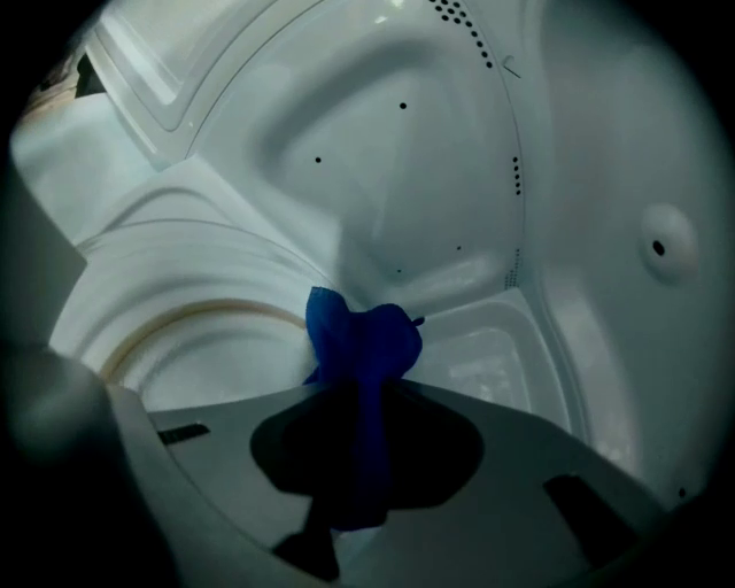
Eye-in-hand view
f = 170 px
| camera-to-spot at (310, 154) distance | 4 inches |
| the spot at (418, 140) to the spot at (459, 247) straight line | 4 inches |
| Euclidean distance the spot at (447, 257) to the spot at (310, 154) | 6 inches |
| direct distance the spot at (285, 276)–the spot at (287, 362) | 2 inches |
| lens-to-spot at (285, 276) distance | 4 inches |
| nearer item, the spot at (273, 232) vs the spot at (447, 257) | The spot at (273, 232) |
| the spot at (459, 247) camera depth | 6 inches |
